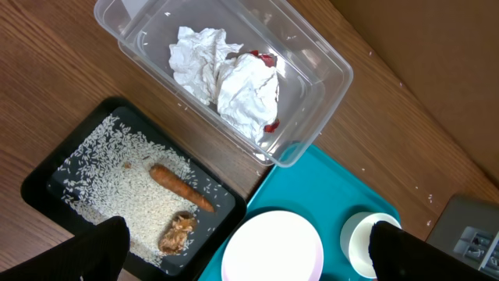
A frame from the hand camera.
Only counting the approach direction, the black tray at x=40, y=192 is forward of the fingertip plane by 22.0 centimeters.
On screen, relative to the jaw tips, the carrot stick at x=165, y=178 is higher.
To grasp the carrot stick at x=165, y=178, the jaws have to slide left.
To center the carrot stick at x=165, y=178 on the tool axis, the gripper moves 12.9 centimeters to the left and 14.7 centimeters down.
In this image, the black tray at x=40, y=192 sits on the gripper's left.
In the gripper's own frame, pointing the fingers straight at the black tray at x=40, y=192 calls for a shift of 30.2 centimeters to the left and 15.2 centimeters down.
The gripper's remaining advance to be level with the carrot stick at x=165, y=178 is 24.9 centimeters.
